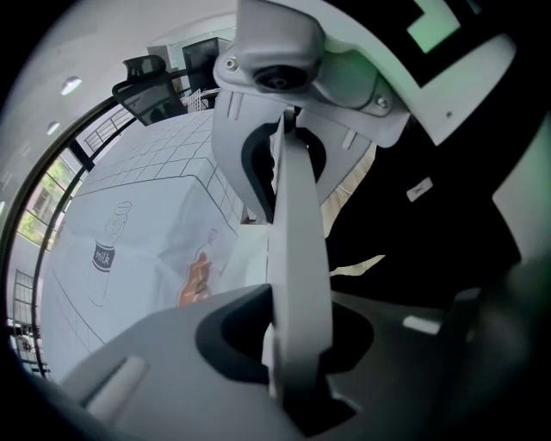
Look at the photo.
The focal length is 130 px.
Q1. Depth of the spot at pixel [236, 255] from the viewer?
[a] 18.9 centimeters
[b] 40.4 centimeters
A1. [b]

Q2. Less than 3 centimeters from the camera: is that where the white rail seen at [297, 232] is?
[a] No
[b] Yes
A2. [a]

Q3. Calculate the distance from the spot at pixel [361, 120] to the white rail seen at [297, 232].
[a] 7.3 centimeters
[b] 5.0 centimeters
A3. [a]

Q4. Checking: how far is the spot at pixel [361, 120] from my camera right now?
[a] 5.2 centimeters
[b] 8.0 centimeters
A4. [a]

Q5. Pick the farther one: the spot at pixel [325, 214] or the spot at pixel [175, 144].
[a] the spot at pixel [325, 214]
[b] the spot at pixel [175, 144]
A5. [a]

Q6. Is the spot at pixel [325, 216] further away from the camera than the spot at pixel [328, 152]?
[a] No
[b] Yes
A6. [b]

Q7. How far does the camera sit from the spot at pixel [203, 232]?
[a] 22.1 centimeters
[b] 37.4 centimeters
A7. [a]

